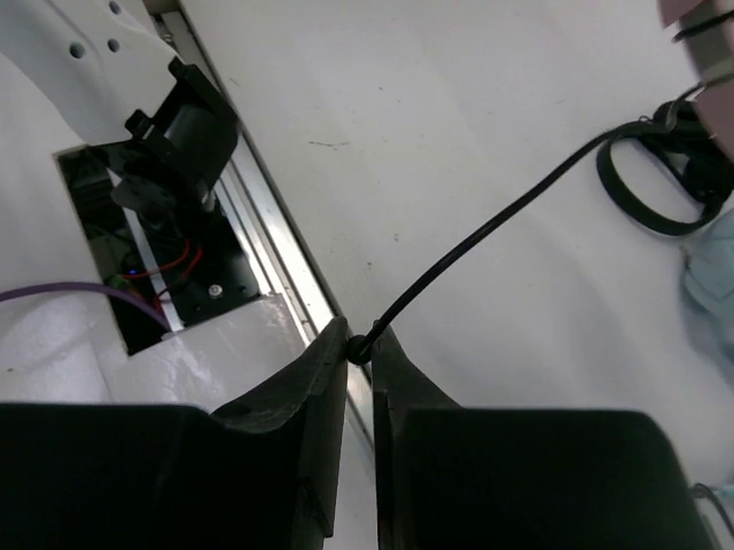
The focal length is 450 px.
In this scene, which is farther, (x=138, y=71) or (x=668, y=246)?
(x=668, y=246)

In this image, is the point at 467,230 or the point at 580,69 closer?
the point at 467,230

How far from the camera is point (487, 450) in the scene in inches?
1.25

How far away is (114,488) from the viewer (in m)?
0.030

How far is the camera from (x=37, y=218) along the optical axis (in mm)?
378

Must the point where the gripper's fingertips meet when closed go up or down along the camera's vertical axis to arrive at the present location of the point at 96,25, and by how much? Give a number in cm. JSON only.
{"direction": "up", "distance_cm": 14.6}

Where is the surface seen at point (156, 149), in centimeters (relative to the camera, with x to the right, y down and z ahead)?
(-13.1, -7.3, 26.6)

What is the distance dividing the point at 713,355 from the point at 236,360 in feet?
1.550

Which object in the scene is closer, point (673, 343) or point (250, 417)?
point (250, 417)

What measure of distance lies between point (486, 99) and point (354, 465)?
1.827ft

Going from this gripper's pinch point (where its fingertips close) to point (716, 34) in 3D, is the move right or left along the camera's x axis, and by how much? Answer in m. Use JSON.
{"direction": "right", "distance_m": 0.131}

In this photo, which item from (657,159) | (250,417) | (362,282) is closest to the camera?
(250,417)

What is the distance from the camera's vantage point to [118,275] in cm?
37.3

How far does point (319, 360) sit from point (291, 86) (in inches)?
17.75

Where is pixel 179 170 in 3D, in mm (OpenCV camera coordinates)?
(-124, -64, 280)

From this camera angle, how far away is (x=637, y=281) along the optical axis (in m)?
0.478

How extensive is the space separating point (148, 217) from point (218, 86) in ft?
0.635

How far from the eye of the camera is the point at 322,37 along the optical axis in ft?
1.717

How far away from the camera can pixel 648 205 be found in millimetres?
523

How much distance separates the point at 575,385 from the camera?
0.417m

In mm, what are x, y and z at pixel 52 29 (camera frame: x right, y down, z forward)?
(-157, -117, 215)

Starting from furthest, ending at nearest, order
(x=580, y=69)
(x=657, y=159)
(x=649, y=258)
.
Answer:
(x=580, y=69) → (x=657, y=159) → (x=649, y=258)

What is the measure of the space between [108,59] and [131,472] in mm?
273

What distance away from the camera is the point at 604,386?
42.2 cm

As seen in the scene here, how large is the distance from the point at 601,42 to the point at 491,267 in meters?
0.414

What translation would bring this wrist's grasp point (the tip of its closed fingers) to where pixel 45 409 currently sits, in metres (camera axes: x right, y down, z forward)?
(-0.019, -0.009, -0.115)

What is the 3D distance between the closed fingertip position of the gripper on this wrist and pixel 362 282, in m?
0.268
